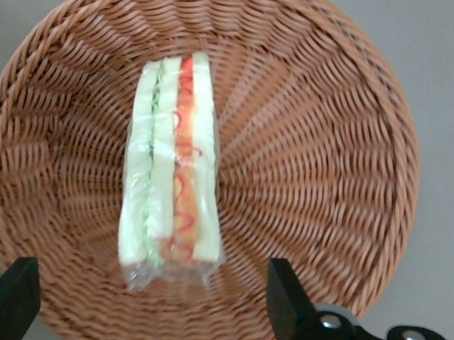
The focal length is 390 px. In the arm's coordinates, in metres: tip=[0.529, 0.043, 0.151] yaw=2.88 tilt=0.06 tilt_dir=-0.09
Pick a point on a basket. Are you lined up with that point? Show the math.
Basket: pixel (319, 170)
Spot straight below the gripper: (161, 241)
Offset right in the picture ≈ 0.106 m
Offset up in the picture ≈ 0.005 m
Picture right, in the arm's axes = (cos(yaw), sin(yaw)) = (cos(2.88), sin(2.88)) = (-0.966, 0.259)
Picture up, in the arm's axes = (-sin(yaw), cos(yaw)) = (-0.259, -0.966)
Move = offset right × picture right + offset up × picture up = 0.106 × (-0.966, 0.259) + 0.005 × (-0.259, -0.966) = (-0.104, 0.023) m
Goal = tip + move = (0.529, 0.043) + (-0.104, 0.023) = (0.425, 0.066) m
Distance to move = √((-0.104)² + 0.023²) = 0.107 m
Lined up (within 0.02 m)? 0.107 ≥ 0.02, so no
